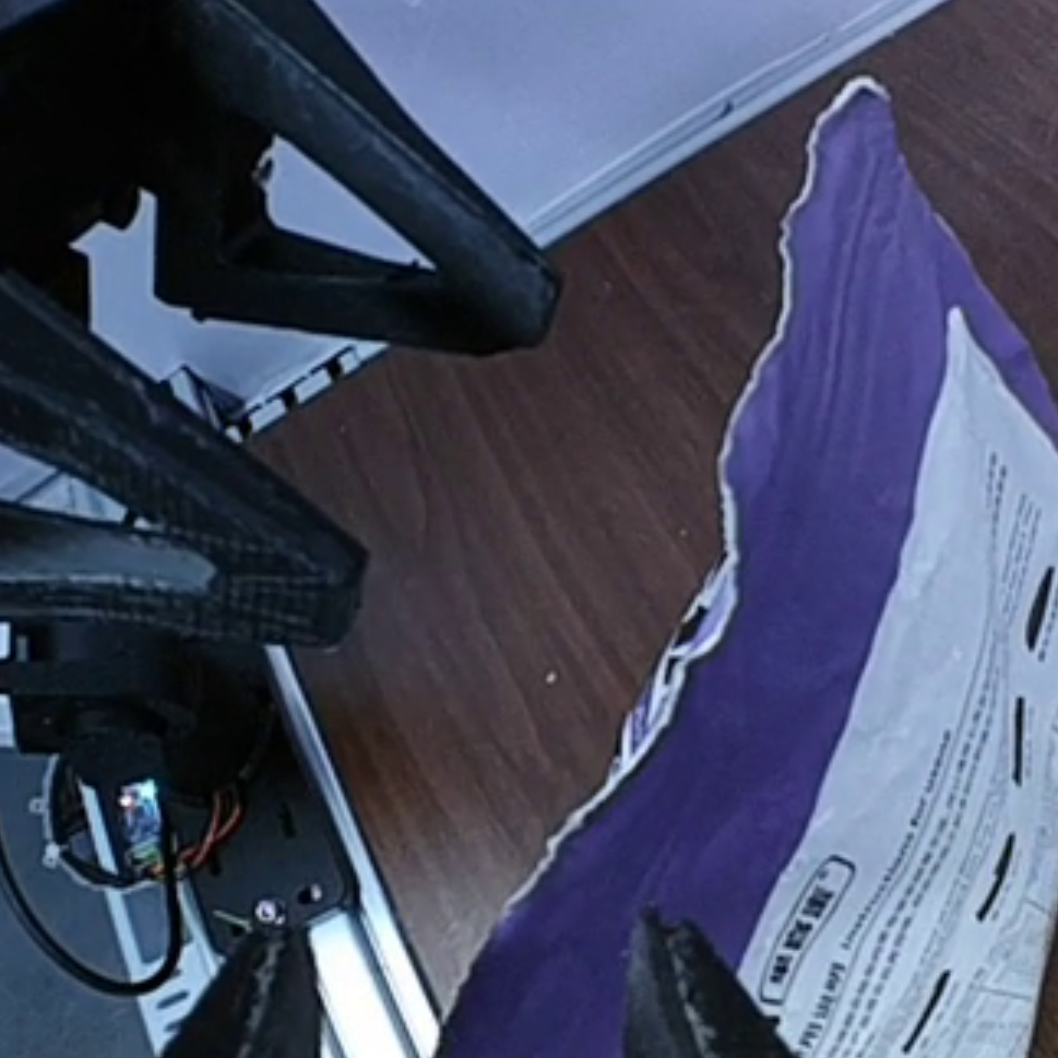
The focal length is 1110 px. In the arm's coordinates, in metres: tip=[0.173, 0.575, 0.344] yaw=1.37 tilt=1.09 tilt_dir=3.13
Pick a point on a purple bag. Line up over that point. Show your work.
Purple bag: pixel (840, 794)
Where the gripper would land: (506, 983)
Offset right in the picture ≈ 0.034 m
Offset up in the picture ≈ 0.028 m
Picture right, in the arm's axes = (cos(yaw), sin(yaw)) = (cos(1.37), sin(1.37)) = (0.199, 0.980)
Picture up, in the arm's axes = (-sin(yaw), cos(yaw)) = (-0.980, 0.199)
Move = offset right × picture right + offset up × picture up = 0.034 × (0.199, 0.980) + 0.028 × (-0.980, 0.199) = (-0.021, 0.039) m
New position = tip + move = (0.173, 0.575) + (-0.021, 0.039) = (0.152, 0.614) m
Length of the move = √((-0.021)² + 0.039²) = 0.044 m
Already lined up (within 0.02 m)? 0.044 ≥ 0.02, so no
